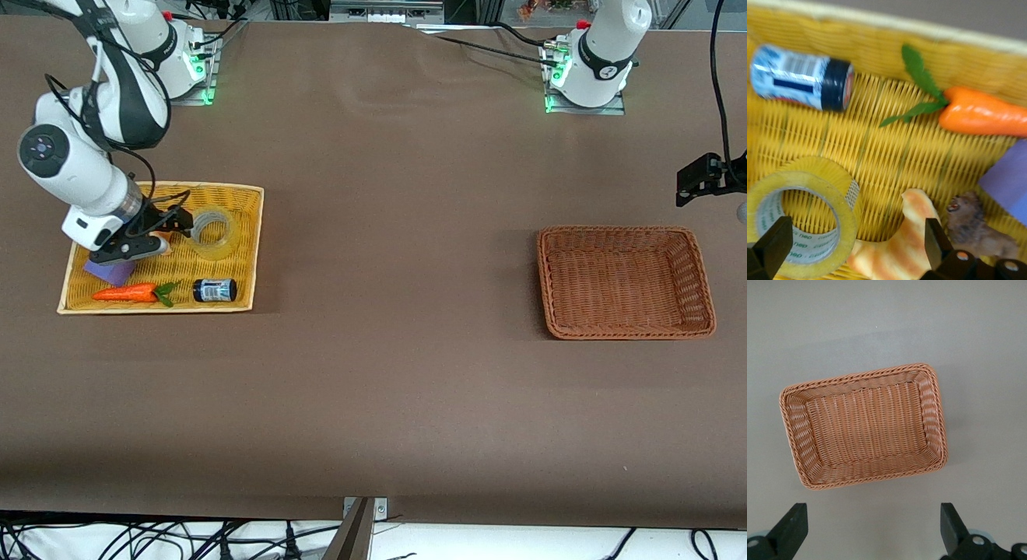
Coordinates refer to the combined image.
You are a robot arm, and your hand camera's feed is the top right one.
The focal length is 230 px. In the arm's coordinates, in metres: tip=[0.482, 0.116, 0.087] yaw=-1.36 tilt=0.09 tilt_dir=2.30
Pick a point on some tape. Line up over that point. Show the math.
Tape: at (799, 216)
Where the gripper would land: (870, 184)
Gap right in the image ≈ -0.084 m
Gap up in the image ≈ -0.042 m
Image right, in the arm's axes = (cos(yaw), sin(yaw)) = (cos(-1.36), sin(-1.36)) = (0.209, -0.978)
Image up, in the arm's axes = (-sin(yaw), cos(yaw)) = (0.978, 0.209)
Move = gap right * image right + gap up * image up = -0.084 * (0.209, -0.978) + (-0.042) * (0.978, 0.209) = (-0.059, 0.073) m
Goal = tip + move = (0.482, 0.116) + (-0.059, 0.073) = (0.423, 0.189) m
Distance to move = sqrt((-0.059)^2 + 0.073^2) = 0.094 m
Lined up to begin with (within 0.02 m)? 0.094 >= 0.02, so no
